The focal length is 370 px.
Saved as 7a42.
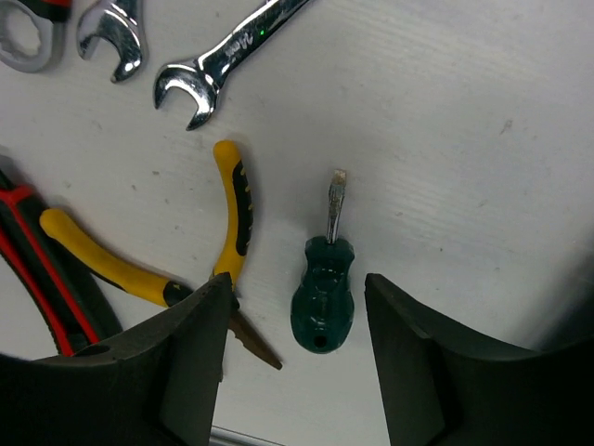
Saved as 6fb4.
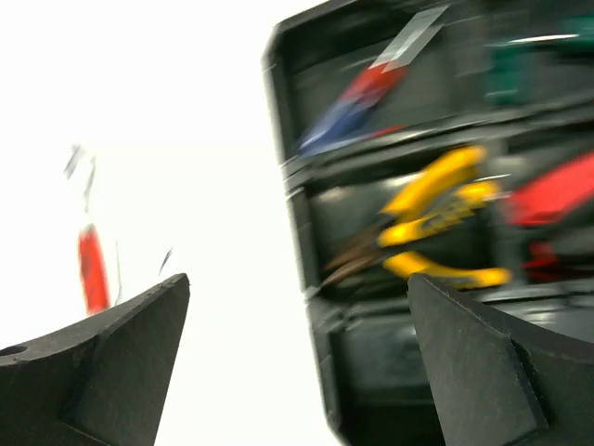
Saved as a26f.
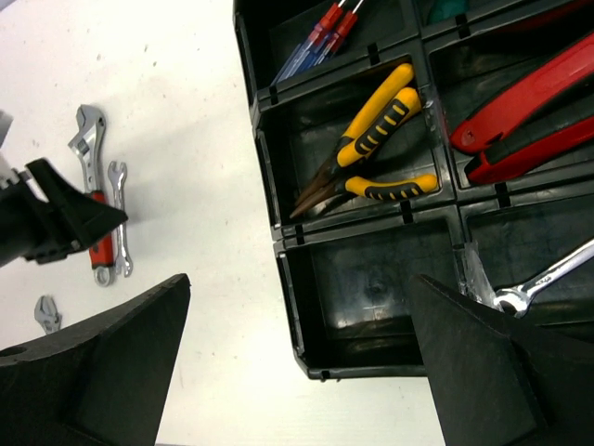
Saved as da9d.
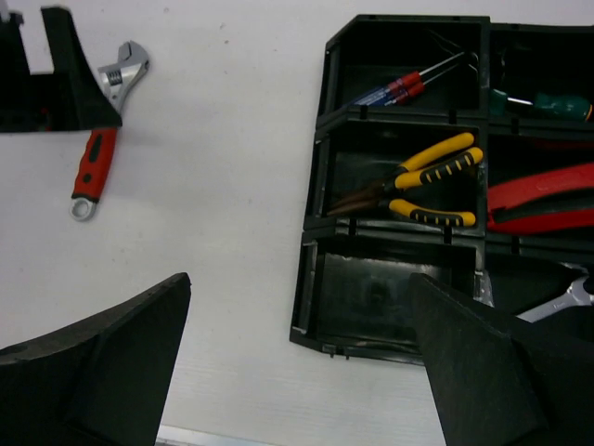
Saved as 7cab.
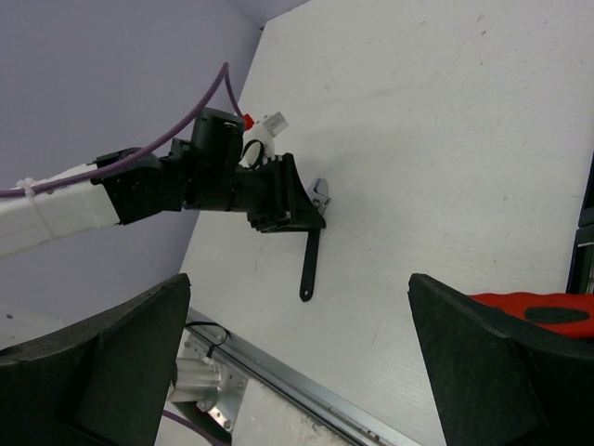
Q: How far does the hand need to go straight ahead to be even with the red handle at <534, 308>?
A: 5.3 cm
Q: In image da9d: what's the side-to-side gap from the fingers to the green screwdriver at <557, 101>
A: Right by 29.5 cm
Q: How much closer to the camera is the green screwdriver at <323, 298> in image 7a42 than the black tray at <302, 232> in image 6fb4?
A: 14.8 cm
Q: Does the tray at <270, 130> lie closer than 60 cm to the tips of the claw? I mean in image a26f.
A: Yes
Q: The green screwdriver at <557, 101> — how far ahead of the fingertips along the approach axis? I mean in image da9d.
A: 29.4 cm
